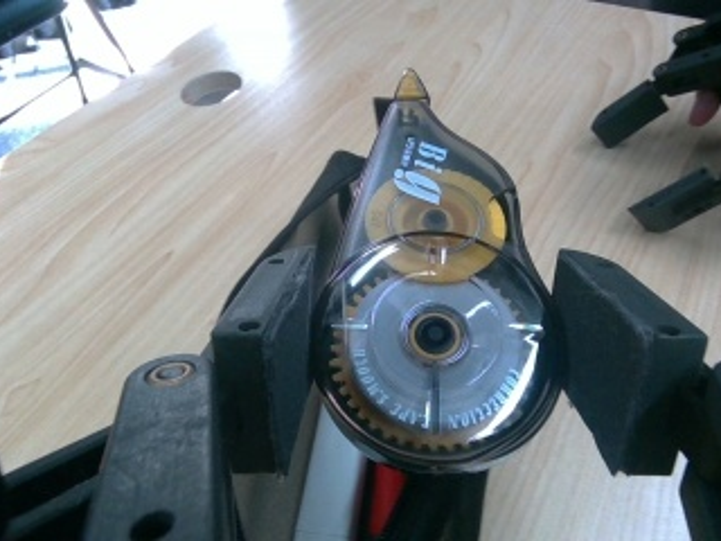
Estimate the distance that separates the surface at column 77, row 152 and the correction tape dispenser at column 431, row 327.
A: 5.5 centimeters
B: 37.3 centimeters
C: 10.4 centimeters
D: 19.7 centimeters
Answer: B: 37.3 centimeters
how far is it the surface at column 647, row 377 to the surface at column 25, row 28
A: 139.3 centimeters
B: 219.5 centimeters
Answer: A: 139.3 centimeters
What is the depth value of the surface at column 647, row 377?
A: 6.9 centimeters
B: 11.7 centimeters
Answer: A: 6.9 centimeters
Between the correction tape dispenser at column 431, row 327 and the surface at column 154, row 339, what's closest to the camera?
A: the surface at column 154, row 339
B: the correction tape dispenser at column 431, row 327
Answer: B: the correction tape dispenser at column 431, row 327
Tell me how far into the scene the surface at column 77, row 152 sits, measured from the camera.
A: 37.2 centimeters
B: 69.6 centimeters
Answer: A: 37.2 centimeters
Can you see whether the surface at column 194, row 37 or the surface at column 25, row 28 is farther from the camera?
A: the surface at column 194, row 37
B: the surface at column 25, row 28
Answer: B: the surface at column 25, row 28
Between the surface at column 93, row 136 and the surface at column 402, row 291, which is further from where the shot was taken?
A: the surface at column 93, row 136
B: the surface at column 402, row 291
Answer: A: the surface at column 93, row 136
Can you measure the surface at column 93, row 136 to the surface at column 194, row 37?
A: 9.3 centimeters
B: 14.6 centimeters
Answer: B: 14.6 centimeters
